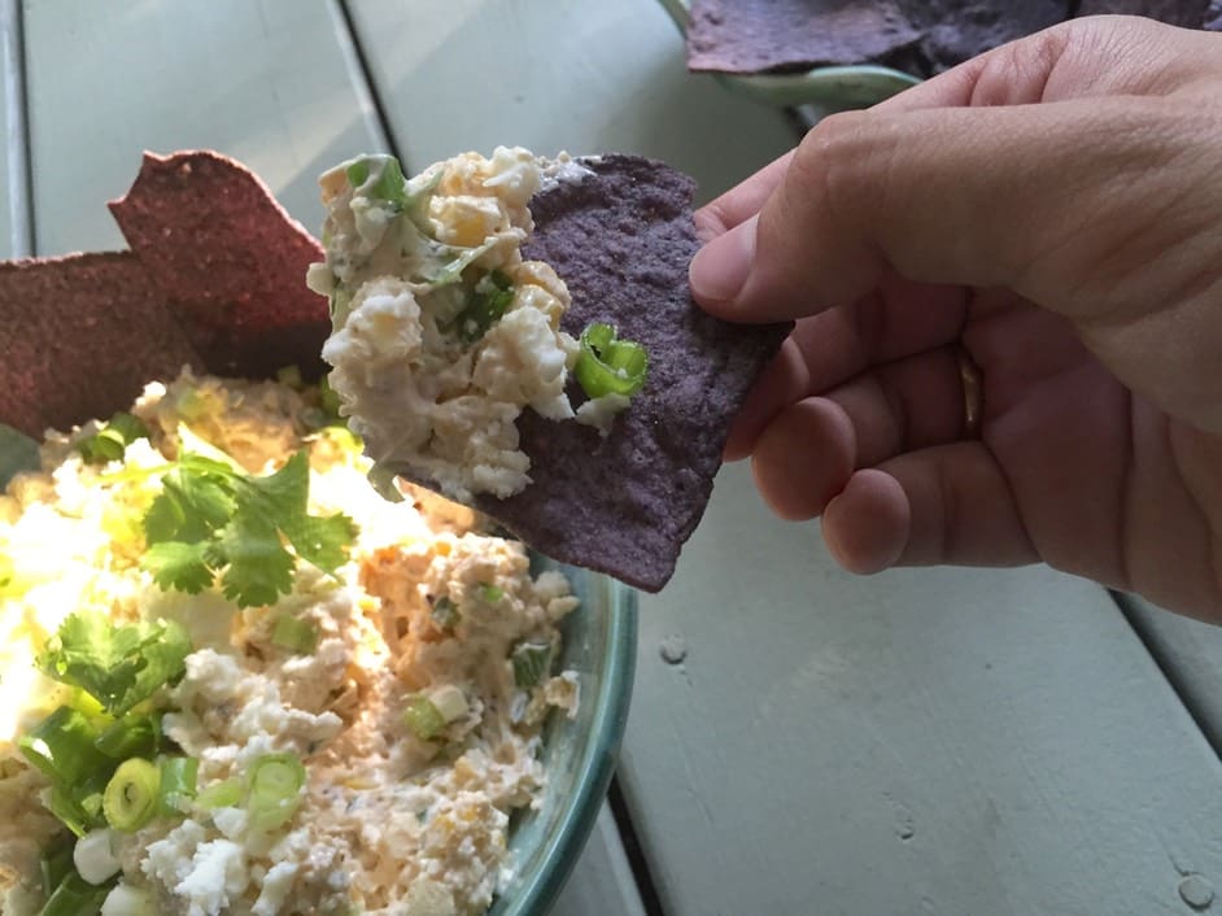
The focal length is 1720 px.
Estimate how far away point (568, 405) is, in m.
0.235
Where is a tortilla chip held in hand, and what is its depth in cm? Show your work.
Position in the image: (536, 347)
Edge pixels: (337, 168), (703, 502)
Apparent span = √((703 - 337)² + (502 - 168)²) = 495 px
Actual span ≈ 6.7 cm
Depth = focal length · actual span / apparent span = 1720 · 6.7 / 495 = 23.3 cm
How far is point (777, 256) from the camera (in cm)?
24.5
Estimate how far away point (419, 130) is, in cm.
35.8
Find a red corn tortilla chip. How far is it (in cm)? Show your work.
Position in the image: (227, 262)
Edge pixels: (147, 156), (310, 376)
Apparent span = √((310 - 147)² + (376 - 156)²) = 274 px
Actual span ≈ 4.4 cm
Depth = focal length · actual span / apparent span = 1720 · 4.4 / 274 = 27.6 cm
